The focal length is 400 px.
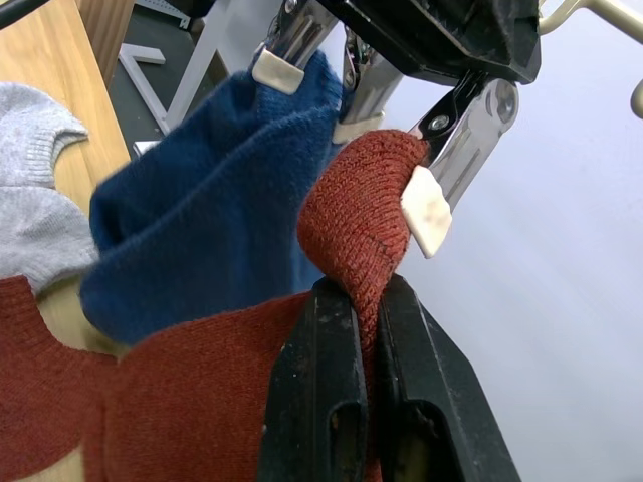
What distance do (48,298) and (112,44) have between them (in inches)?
13.22

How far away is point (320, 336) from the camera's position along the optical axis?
6.6 centimetres

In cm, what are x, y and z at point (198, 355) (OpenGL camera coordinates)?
(-3.5, -3.4, -11.2)

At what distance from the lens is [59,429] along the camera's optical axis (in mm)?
198

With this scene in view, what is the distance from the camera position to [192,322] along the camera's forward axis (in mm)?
120

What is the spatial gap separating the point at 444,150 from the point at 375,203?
0.033 metres

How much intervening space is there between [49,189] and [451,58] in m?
0.272

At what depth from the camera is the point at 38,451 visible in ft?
0.620

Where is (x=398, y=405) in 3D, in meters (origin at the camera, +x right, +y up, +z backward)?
(0.012, -0.026, -0.061)

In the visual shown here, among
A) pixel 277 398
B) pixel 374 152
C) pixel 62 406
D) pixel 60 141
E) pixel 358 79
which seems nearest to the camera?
pixel 277 398

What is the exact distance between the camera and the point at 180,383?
11.7 centimetres

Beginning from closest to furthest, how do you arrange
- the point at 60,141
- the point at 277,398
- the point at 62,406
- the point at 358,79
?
the point at 277,398
the point at 358,79
the point at 62,406
the point at 60,141

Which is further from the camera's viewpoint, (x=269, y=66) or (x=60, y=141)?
(x=60, y=141)

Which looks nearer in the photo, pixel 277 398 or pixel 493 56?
pixel 277 398

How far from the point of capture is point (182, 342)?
119mm

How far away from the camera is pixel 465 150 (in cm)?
10.4

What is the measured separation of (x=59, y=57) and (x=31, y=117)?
0.097 metres

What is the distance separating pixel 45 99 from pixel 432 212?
33.6cm

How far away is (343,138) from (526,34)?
0.072m

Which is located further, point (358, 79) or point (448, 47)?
point (358, 79)

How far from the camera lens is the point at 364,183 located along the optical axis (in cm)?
8.2

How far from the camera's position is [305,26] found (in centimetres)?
14.1

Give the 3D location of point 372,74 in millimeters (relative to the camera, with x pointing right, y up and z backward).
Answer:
(19, 61, -145)
